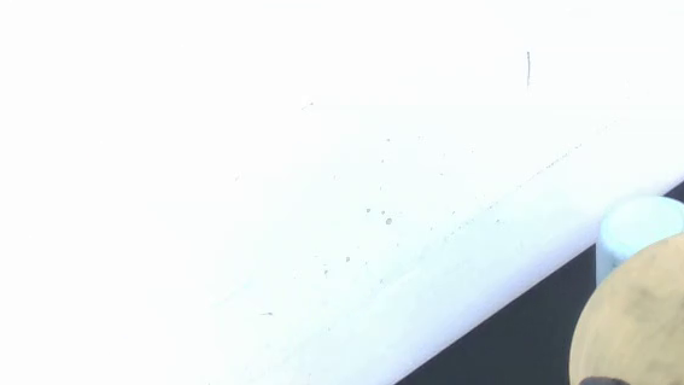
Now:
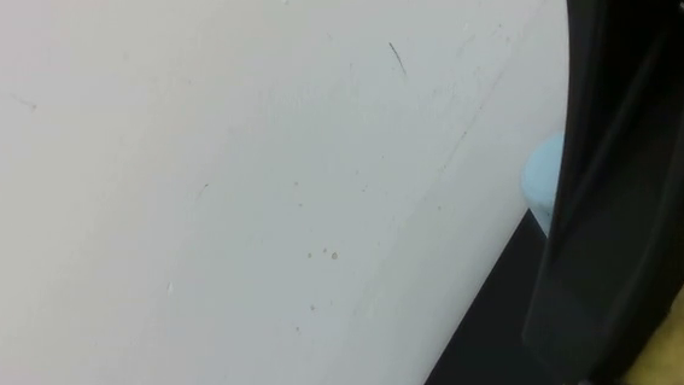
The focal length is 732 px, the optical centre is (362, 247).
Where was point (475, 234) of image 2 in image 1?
[525, 261]
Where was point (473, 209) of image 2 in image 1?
[534, 237]
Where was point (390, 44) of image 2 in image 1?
[536, 53]
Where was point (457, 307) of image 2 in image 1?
[478, 319]
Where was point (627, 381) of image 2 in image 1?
on the gripper
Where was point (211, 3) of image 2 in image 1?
out of view
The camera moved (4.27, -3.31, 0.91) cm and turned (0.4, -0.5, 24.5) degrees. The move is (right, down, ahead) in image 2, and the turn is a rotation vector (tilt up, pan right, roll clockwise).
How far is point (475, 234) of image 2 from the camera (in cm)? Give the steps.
Match in image 1: (525, 261)
Lens distortion: small
Corrected for the turn = (525, 261) rotated by (-0.4, 0.5, -24.5) degrees = (524, 196)
Shift in x = 524 - 475 = 49 px
Pixels from centre = 524 - 362 = 162 px
Depth = (focal length * move right - pixels from centre * move ahead) / shift = (732 * 4.27 - 162 * 0.91) / 49 = (3125.64 - 147.42) / 49 = 2978.22 / 49 = 60.8 cm
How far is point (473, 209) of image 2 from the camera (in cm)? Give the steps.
Match in image 1: (534, 237)
Lens distortion: small
Corrected for the turn = (534, 237) rotated by (-0.4, 0.5, -24.5) degrees = (522, 170)
Shift in x = 522 - 473 = 49 px
Pixels from centre = 522 - 362 = 160 px
Depth = (focal length * move right - pixels from centre * move ahead) / shift = (732 * 4.27 - 160 * 0.91) / 49 = (3125.64 - 145.6) / 49 = 2980.04 / 49 = 60.8 cm
